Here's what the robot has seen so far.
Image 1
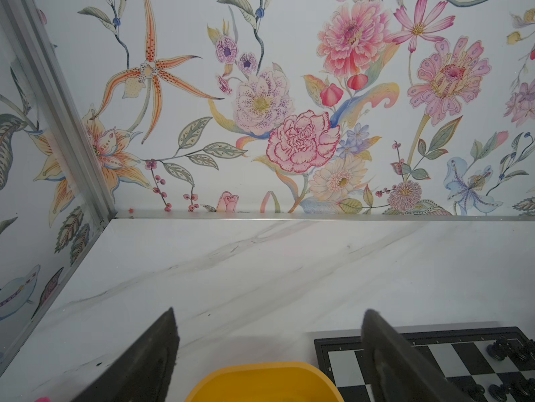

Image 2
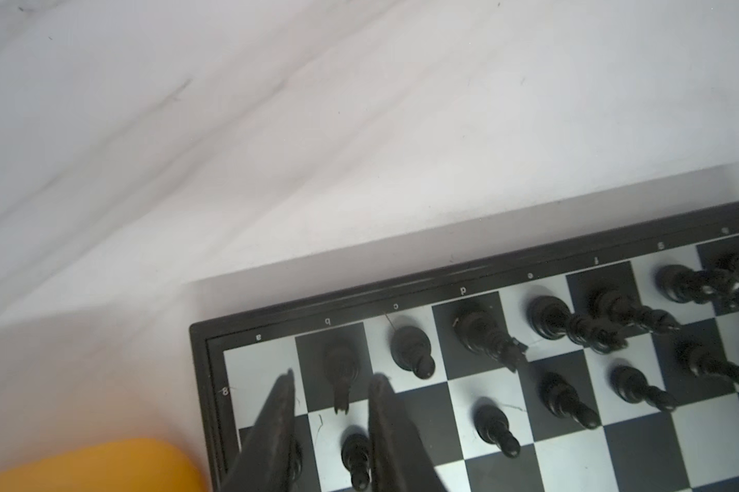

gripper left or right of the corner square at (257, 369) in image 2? Right.
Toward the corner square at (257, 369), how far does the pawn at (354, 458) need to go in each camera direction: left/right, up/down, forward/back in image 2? Left 48 mm, up 34 mm and forward 11 mm.
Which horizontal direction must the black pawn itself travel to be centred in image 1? Left.
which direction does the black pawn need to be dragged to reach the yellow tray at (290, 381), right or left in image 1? Left.
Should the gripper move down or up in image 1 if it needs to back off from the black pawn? Up.
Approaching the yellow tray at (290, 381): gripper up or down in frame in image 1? Down.
